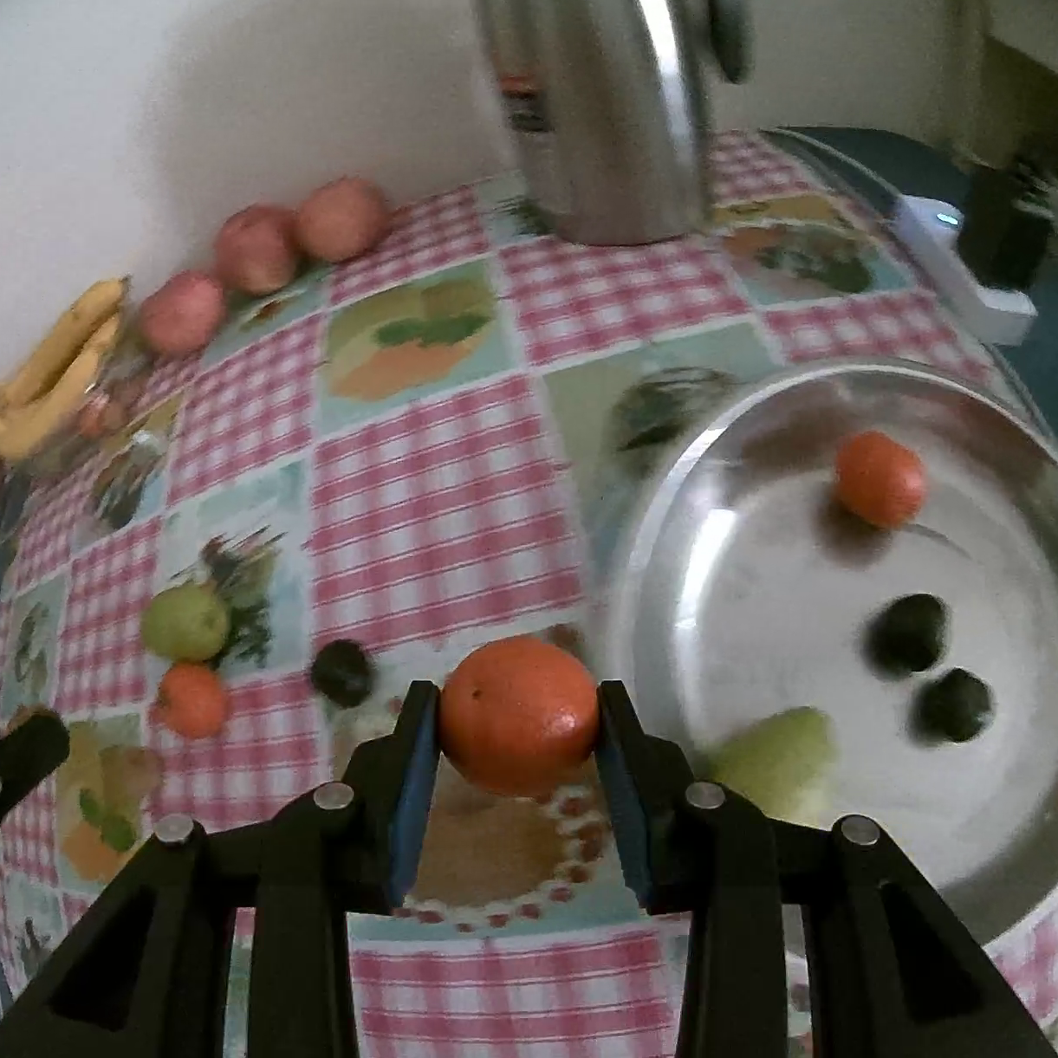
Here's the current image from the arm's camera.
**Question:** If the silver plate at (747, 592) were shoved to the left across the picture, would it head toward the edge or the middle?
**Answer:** the middle

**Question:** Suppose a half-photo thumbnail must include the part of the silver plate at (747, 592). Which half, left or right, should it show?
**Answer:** right

